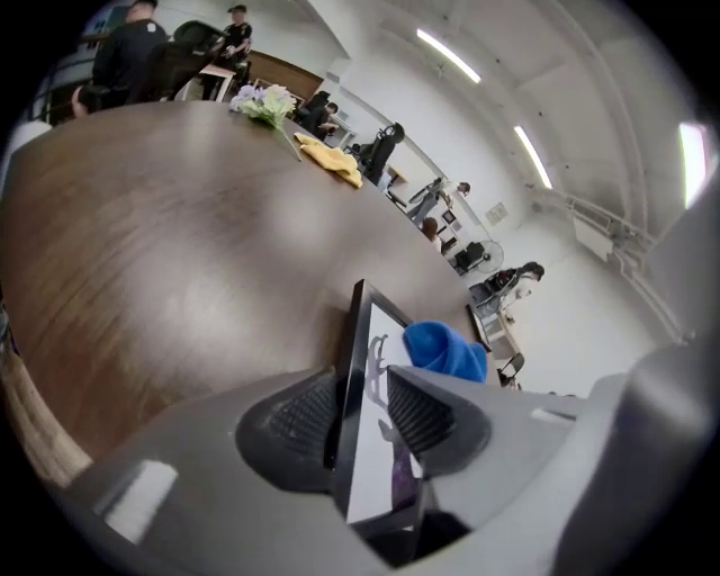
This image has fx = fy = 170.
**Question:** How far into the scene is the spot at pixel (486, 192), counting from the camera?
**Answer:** 3221 mm

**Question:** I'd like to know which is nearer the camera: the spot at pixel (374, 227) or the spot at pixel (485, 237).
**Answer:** The spot at pixel (374, 227)

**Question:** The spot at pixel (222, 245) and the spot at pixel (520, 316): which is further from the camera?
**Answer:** The spot at pixel (520, 316)

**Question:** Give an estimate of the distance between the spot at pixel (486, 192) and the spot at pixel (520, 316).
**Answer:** 2915 mm

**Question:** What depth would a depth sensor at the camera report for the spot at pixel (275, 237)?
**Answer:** 156 mm

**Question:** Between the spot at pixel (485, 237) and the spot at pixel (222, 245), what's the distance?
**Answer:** 5139 mm

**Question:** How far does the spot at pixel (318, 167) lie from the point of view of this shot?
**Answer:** 345 mm

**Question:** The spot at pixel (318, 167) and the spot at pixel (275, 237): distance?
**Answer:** 300 mm

